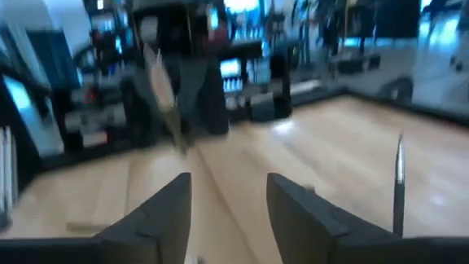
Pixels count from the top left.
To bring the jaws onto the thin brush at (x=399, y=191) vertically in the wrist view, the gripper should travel 4.6 cm down.
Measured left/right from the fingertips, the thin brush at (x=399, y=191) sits 12.9 cm to the right.
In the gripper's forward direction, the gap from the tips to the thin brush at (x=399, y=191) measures 6.9 cm.
